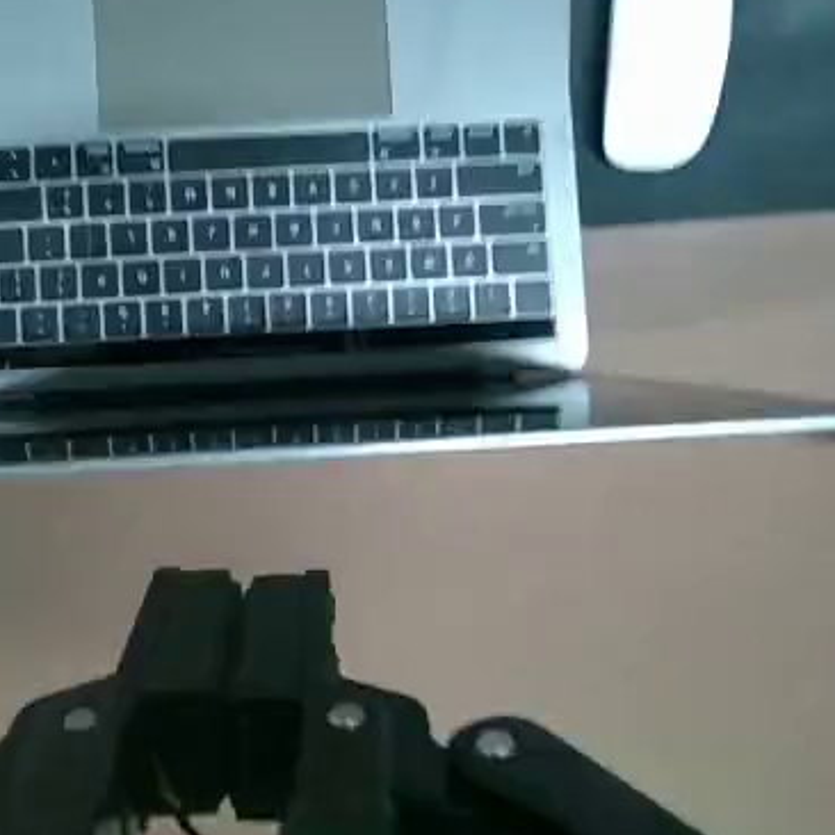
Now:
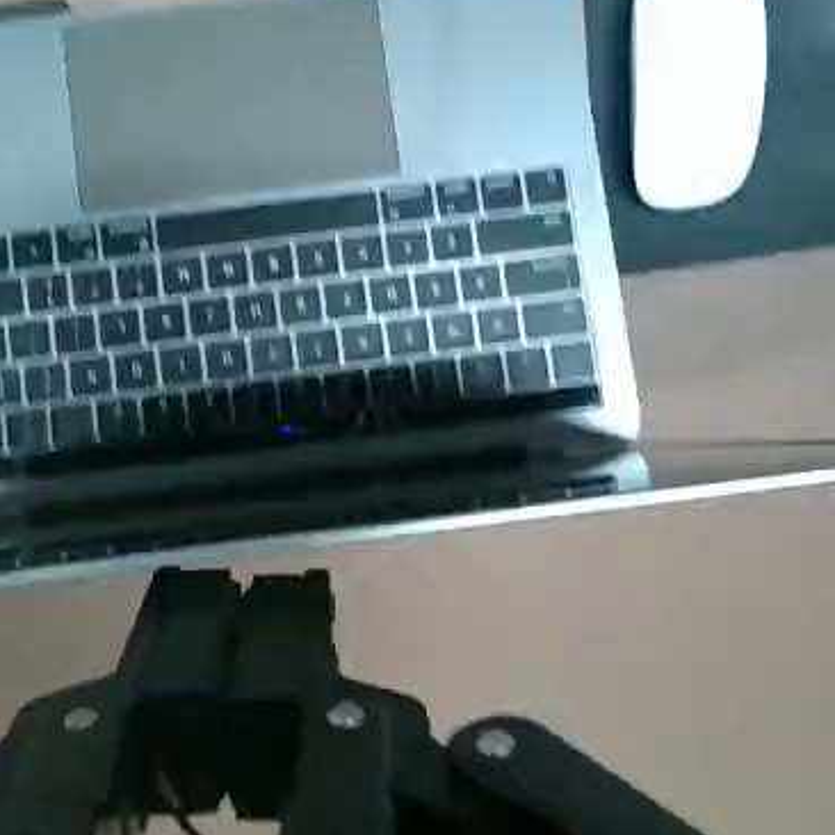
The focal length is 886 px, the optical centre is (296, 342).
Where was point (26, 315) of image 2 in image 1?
[44, 221]
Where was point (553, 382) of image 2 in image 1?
[513, 314]
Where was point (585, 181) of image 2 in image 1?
[557, 136]
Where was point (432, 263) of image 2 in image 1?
[415, 200]
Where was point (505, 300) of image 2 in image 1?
[477, 238]
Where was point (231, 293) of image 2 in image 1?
[232, 214]
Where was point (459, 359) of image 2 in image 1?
[432, 288]
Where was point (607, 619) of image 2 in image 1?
[548, 541]
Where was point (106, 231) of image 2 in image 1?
[121, 149]
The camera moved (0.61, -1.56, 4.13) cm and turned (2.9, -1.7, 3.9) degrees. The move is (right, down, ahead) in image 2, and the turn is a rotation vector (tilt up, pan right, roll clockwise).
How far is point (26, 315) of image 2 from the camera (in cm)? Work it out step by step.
Same point in image 1: (44, 221)
Lens distortion: small
Corrected for the turn = (44, 221) rotated by (-2.9, 1.7, -3.9) degrees = (67, 283)
Disparity in x = 67 - 26 = 41 px
Pixels from centre = 67 - 296 = -229 px
Depth = (focal length * move right - pixels from centre * move ahead) / disparity = (886 * 0.61 - (-229) * 4.13) / 41 = (540.46 - (-945.77)) / 41 = 1486.23 / 41 = 36.2 cm
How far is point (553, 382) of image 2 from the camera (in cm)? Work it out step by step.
Same point in image 1: (513, 314)
Lens distortion: small
Corrected for the turn = (513, 314) rotated by (-2.9, 1.7, -3.9) degrees = (540, 343)
Disparity in y = 343 - 382 = -39 px
Pixels from centre = 343 - 342 = 1 px
Depth = (focal length * move down - pixels from centre * move ahead) / disparity = (886 * (-1.56) - 1 * 4.13) / (-39) = (-1382.16 - 4.13) / (-39) = -1386.29 / (-39) = 35.5 cm
